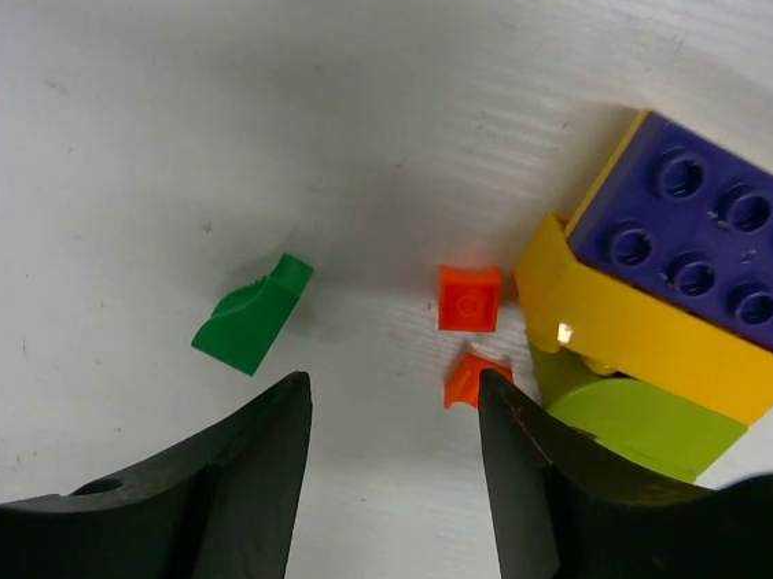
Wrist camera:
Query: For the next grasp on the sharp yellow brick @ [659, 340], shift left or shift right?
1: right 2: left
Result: 1
